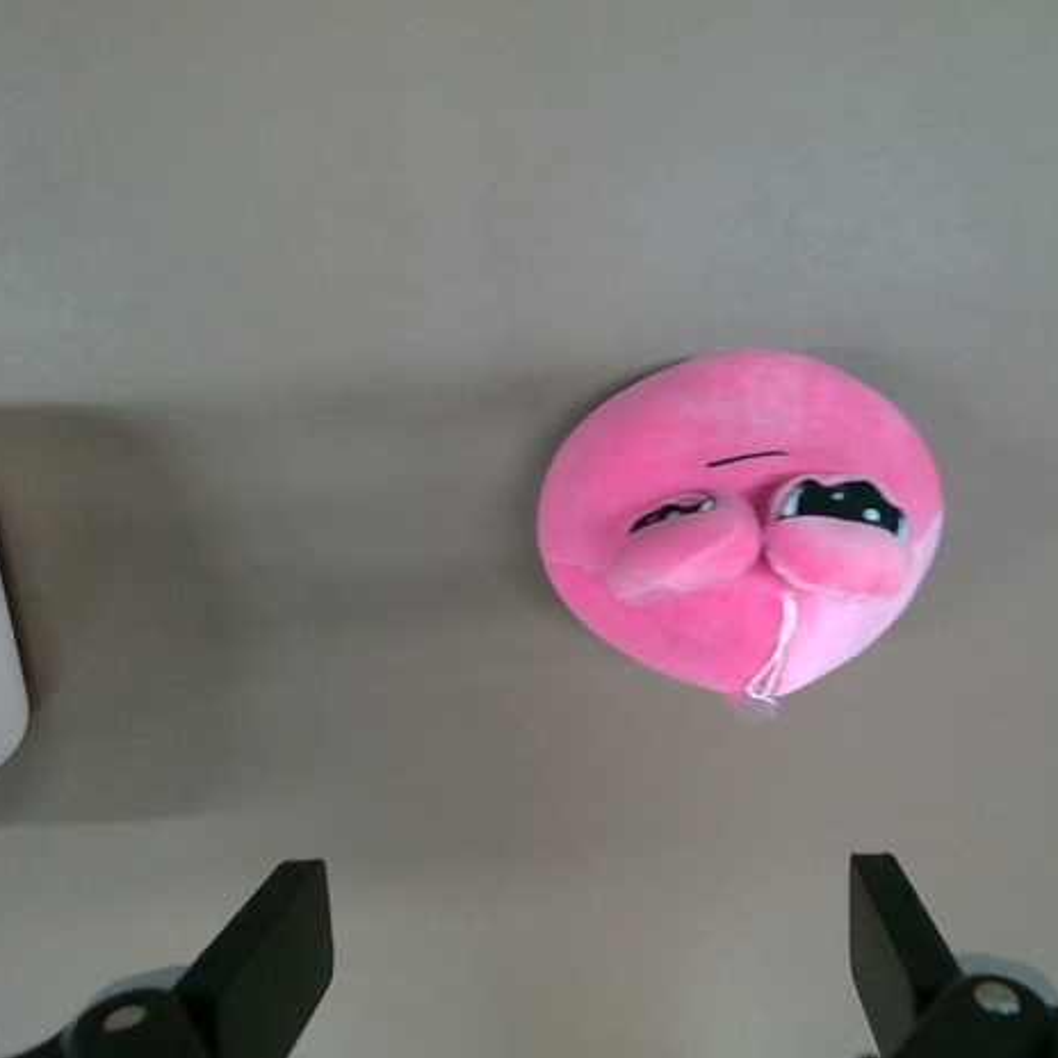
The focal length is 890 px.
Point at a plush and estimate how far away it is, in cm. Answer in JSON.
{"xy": [742, 511], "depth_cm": 33.4}
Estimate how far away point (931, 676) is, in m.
0.523
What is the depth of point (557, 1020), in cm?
59.1
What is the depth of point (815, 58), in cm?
43.3
